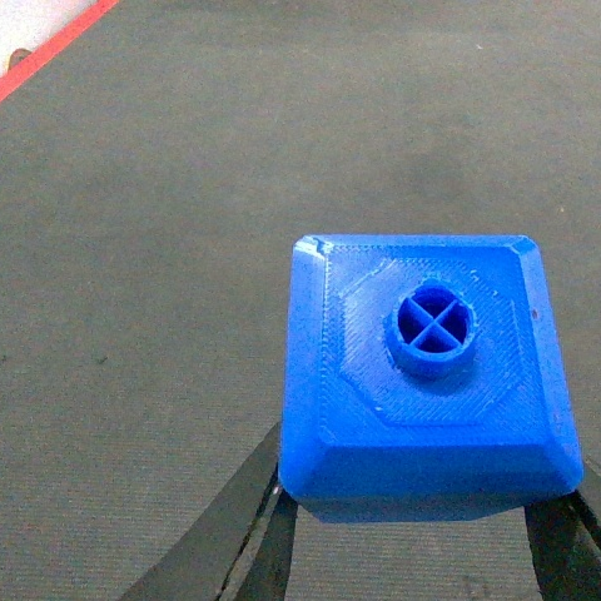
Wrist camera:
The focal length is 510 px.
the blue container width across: 42 mm.
